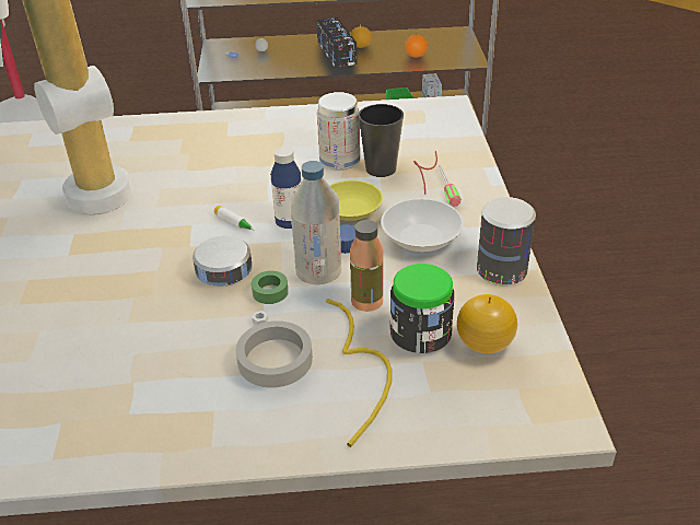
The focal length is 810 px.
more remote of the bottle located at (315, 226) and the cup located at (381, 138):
the cup
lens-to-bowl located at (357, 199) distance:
1.34 metres
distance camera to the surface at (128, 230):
1.30 metres
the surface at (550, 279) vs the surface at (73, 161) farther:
the surface at (550, 279)
